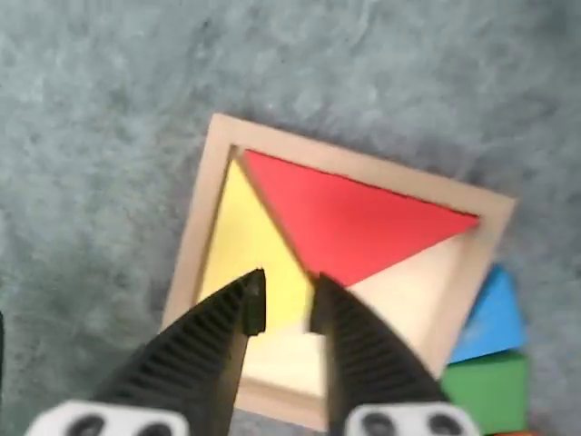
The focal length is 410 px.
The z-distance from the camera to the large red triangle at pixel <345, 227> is 6.6 inches.
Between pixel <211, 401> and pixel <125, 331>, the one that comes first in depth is pixel <211, 401>.
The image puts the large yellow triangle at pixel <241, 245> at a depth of 6.9 inches.
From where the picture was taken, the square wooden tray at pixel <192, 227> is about 6.8 inches away.
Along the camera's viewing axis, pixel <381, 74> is 6.2 inches out.
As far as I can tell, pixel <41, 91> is 6.8 inches from the camera.
